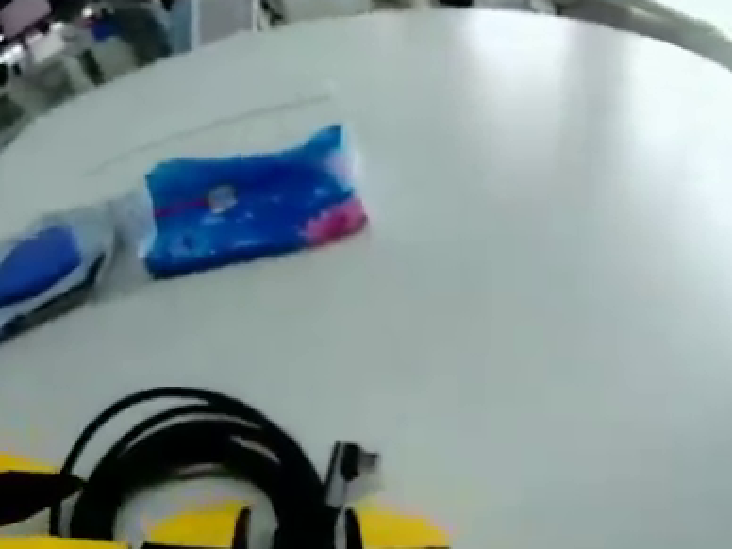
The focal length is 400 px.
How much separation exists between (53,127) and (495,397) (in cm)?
87.3

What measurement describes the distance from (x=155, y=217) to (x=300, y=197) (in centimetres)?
9.2

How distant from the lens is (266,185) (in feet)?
0.78

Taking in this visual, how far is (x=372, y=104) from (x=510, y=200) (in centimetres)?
18.4

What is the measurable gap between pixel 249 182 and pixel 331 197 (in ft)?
0.17

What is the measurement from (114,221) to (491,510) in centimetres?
28.4

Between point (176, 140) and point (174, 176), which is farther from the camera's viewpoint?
point (176, 140)

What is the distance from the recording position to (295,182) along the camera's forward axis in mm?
239

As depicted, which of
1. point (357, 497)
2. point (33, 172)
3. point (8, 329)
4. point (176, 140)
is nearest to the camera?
point (357, 497)

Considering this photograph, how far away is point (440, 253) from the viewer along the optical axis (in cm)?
20.8

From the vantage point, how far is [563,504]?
4.58 inches

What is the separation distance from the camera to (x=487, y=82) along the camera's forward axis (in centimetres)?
39.9

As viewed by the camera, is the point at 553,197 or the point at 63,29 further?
the point at 63,29

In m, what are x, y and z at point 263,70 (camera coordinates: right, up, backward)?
(-0.130, 0.293, -0.501)

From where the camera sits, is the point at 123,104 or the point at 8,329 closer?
the point at 8,329

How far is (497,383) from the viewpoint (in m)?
0.15

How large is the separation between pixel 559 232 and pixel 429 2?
12.522 ft

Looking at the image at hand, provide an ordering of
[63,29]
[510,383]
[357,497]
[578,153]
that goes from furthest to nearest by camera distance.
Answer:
[63,29] > [578,153] > [510,383] > [357,497]

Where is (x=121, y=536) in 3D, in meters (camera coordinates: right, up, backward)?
(-0.094, -0.103, -0.110)

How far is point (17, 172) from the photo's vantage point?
444mm

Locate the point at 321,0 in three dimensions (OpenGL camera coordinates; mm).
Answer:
(-211, 2058, -2466)

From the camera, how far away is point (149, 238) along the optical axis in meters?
0.22

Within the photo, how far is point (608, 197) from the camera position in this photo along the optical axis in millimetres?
242
